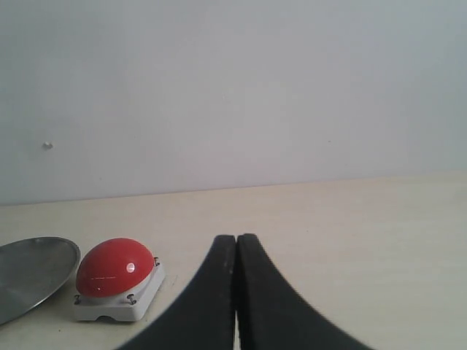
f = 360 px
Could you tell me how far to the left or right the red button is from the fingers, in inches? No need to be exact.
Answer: 5 to the left
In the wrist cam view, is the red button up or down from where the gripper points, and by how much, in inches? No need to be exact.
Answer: 7 down
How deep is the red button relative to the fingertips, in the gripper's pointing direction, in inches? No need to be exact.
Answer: 10
